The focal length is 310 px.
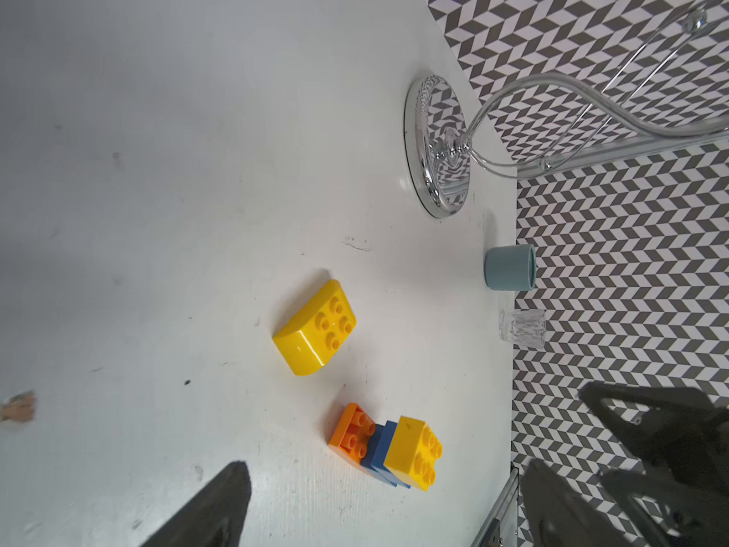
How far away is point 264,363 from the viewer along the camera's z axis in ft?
0.633

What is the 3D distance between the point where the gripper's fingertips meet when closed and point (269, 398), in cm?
12.1

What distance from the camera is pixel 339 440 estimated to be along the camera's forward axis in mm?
226

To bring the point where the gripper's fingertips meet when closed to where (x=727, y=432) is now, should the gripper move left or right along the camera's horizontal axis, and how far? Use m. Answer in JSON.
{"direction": "right", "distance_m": 0.231}

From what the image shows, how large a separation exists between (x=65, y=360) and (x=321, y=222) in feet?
0.534

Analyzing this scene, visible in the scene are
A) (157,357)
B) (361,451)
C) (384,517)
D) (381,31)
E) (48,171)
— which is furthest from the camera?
(381,31)

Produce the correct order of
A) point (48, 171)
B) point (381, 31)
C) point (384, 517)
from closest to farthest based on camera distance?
point (48, 171), point (384, 517), point (381, 31)

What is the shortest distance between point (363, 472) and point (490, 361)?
15.63 inches

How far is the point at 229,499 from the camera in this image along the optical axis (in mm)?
81

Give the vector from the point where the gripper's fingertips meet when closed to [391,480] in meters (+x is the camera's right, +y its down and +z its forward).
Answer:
(0.021, 0.106, 0.155)

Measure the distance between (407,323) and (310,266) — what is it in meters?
0.151

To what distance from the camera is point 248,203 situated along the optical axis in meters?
0.190

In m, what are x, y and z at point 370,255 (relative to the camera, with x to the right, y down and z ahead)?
(0.007, -0.015, 0.288)

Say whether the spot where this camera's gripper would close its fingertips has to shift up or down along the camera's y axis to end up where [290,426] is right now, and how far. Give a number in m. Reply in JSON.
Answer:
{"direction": "down", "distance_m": 0.044}

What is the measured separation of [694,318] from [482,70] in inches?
23.17

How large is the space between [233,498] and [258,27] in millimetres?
237

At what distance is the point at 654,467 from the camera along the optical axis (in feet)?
0.683

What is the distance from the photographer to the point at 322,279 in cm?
23.8

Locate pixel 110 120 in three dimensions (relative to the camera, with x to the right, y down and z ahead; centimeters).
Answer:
(-11.0, -6.2, 13.8)

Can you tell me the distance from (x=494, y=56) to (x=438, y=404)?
48.7 centimetres

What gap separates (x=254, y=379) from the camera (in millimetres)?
187

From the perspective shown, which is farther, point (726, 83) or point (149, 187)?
point (726, 83)

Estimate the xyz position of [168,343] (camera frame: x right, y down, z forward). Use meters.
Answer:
(-0.096, 0.033, 0.150)

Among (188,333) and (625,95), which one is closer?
(188,333)

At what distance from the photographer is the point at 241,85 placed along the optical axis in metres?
0.190

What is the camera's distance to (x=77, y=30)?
131mm

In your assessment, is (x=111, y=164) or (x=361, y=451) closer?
(x=111, y=164)
